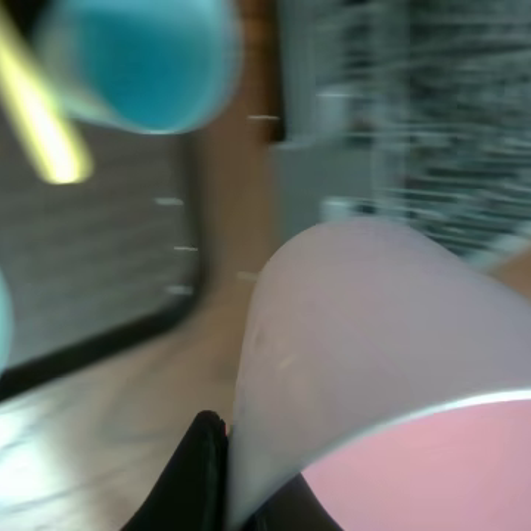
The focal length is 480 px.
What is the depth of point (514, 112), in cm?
50.8
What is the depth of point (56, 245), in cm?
27.5
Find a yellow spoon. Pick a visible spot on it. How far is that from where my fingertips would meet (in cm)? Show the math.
Where the fingertips would meet: at (220, 436), depth ≈ 9.5 cm
Yellow spoon: at (55, 148), depth ≈ 26.0 cm
Ahead = object depth - fingertip depth = 26.0 - 9.5 = 16.5 cm
Right of the fingertips ≈ -9.1 cm
Down from the fingertips ≈ -9.8 cm
Total distance = √(ahead² + right² + down²) = √(16.5² + (-9.1)² + (-9.8)²) = 21.2 cm
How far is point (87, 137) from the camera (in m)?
0.273
